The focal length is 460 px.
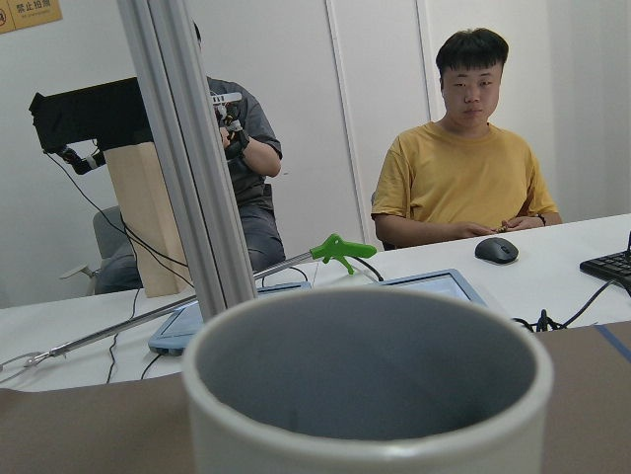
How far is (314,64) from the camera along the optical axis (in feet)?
7.396

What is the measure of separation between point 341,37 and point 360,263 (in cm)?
149.2

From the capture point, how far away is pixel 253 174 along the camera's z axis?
1.609 metres

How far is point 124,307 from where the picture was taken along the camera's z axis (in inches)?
46.22

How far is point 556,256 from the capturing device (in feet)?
3.203

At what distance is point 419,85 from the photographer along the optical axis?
225.2cm

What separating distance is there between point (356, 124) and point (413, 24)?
1.762ft

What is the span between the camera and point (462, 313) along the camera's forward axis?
131mm

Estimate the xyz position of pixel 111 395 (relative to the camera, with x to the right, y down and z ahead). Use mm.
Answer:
(-248, 194, 552)

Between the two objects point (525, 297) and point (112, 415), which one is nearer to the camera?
point (112, 415)

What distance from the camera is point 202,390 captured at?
0.098m

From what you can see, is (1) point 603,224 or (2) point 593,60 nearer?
(1) point 603,224

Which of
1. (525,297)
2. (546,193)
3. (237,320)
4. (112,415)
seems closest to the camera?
(237,320)

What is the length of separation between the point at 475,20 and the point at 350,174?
93.6cm

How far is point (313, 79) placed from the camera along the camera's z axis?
2.273m

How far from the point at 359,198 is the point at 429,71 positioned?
712mm

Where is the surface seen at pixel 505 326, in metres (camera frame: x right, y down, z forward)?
(0.050, 0.024, 0.120)

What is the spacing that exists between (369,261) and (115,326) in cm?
60.4

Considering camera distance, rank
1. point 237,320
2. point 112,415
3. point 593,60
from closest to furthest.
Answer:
1. point 237,320
2. point 112,415
3. point 593,60

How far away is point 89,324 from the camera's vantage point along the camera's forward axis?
110.5 centimetres

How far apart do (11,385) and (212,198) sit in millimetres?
680

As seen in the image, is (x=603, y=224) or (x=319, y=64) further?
(x=319, y=64)

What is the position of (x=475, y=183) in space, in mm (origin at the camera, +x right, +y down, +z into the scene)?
(483, -159, 1386)
